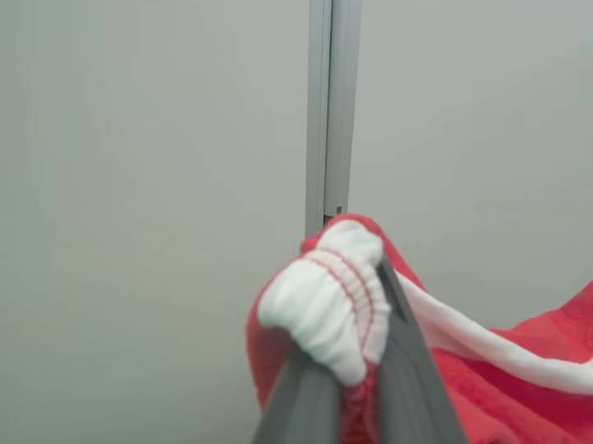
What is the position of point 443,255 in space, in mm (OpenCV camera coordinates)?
(263, 62, 687)

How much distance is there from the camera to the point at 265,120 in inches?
20.83

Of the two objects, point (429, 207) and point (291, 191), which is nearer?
point (291, 191)

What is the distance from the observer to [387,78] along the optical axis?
554mm

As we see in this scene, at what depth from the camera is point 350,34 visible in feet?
1.735

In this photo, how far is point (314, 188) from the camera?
578 millimetres

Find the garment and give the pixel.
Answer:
(581, 441)

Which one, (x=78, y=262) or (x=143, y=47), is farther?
(x=78, y=262)

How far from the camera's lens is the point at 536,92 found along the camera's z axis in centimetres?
63.6

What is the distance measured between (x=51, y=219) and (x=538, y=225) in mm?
792

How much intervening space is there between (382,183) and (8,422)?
589mm

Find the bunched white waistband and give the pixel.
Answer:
(328,312)

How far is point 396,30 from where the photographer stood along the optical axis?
0.538m

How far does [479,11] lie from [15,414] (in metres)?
0.835

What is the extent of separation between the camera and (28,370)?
0.541 meters

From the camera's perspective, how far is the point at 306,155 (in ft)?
1.833

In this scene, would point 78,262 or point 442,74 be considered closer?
point 78,262

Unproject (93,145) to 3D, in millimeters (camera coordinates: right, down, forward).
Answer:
(-220, -83, 485)

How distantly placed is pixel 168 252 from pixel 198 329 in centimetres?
12.4
